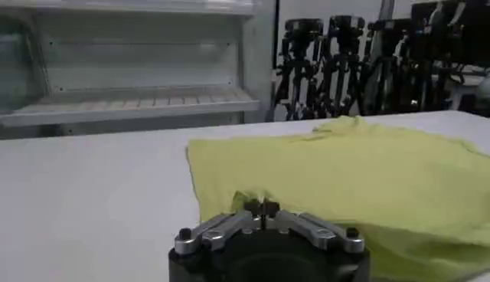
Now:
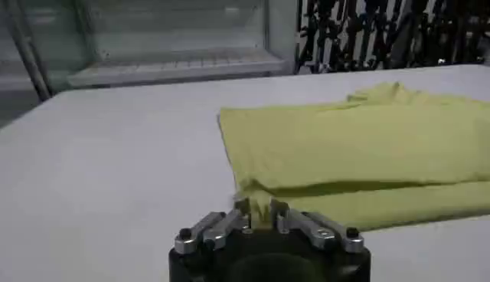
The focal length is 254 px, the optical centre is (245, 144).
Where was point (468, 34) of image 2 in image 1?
[433, 76]
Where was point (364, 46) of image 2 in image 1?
[339, 86]
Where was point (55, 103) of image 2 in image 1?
out of view
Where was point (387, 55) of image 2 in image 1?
[361, 94]
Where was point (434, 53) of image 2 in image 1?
[405, 93]
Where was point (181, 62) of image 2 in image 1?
[146, 99]
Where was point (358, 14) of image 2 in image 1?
[332, 55]
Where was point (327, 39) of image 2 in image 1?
[303, 78]
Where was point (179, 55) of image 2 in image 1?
[145, 91]
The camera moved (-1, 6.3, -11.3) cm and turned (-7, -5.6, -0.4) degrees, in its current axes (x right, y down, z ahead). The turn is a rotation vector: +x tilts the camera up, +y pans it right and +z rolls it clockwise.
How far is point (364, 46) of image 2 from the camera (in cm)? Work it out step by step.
Match in image 1: (339, 86)
Lens distortion: small
With the camera's turn undone = (339, 86) rotated by (7, 5.6, 0.4) degrees = (373, 50)
Shift in x = 373 - 364 = 9 px, too small to triangulate
Depth ≈ 133.1 cm
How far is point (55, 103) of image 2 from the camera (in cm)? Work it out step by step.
Match in image 1: out of view, so can't triangulate
Depth ≈ 55.0 cm
